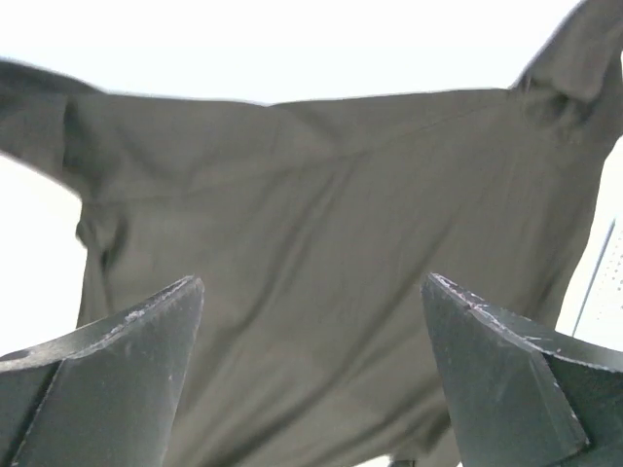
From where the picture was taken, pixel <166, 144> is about 23.3 cm away.
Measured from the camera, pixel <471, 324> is 10.3 cm away.
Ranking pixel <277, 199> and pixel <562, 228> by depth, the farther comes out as pixel <562, 228>.
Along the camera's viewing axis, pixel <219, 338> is 29.9 cm out.
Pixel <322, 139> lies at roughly 28.1 cm from the camera.
